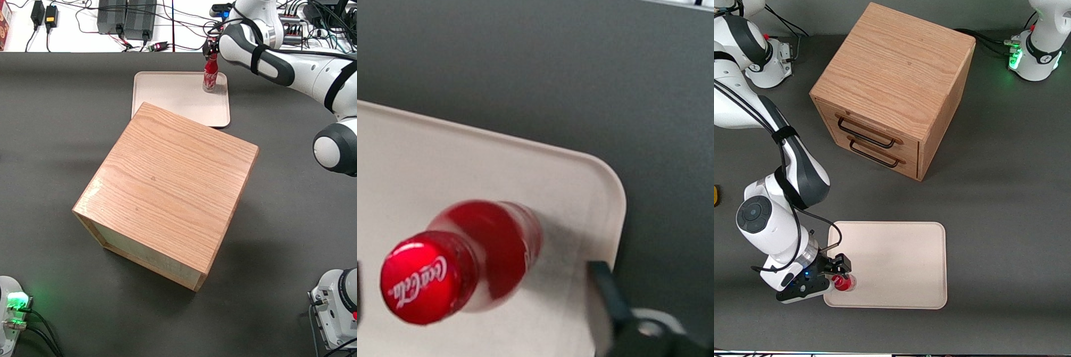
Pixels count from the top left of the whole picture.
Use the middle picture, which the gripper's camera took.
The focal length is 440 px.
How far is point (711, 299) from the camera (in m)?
0.29
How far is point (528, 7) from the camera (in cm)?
34.4
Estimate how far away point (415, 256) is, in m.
0.13
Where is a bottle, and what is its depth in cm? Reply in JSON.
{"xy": [467, 266], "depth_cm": 14.3}
